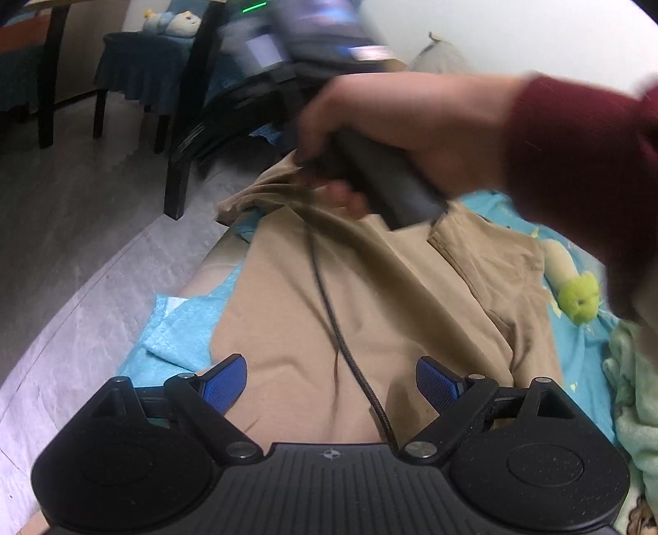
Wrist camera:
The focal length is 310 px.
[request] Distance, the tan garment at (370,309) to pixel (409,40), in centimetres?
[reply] 114.5 cm
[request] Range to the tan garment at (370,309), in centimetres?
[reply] 21.4 cm
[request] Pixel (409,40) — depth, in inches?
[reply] 32.8 in
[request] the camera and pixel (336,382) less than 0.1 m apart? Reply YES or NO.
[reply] NO
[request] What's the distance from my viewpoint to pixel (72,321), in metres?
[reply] 0.456 m
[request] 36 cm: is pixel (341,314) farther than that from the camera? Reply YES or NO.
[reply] NO
